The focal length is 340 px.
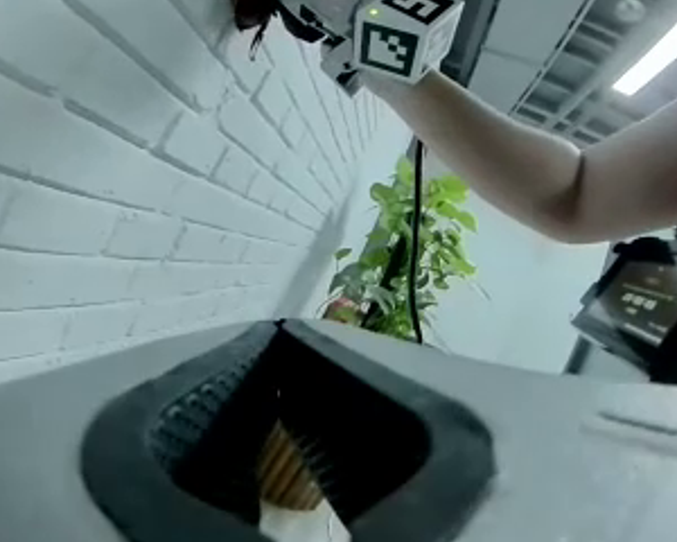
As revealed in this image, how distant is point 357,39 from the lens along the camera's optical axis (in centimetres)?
25.6

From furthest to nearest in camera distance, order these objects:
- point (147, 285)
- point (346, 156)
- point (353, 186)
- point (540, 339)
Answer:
point (540, 339), point (353, 186), point (346, 156), point (147, 285)

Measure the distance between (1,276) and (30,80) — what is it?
0.553 feet

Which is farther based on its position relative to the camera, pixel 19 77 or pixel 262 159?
pixel 262 159

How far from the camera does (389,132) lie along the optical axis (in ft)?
5.785

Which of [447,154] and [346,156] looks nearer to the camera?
[447,154]

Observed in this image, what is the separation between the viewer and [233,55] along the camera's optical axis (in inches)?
13.06

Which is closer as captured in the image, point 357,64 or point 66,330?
point 357,64

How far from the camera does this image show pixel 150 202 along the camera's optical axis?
1.123 feet

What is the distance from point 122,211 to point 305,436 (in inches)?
12.29

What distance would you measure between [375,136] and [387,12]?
4.216 feet

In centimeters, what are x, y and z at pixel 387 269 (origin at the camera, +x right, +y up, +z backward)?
(21.3, 0.2, -154.6)

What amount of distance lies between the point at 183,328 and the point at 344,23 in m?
0.567

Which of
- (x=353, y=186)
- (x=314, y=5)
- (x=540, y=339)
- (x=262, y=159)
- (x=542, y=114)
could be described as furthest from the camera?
(x=540, y=339)

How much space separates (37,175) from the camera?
0.196 meters

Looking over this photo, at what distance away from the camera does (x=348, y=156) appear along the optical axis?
1.149 m

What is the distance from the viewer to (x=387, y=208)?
4.980 ft

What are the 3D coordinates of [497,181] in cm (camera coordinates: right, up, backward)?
(18.0, 9.1, -36.4)

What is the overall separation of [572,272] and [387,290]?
394.2 centimetres

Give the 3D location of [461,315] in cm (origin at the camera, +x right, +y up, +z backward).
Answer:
(147.2, -56.3, -422.5)

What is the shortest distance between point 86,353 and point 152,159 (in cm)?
26.5

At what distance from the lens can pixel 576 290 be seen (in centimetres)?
419.0

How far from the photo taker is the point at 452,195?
155.1cm
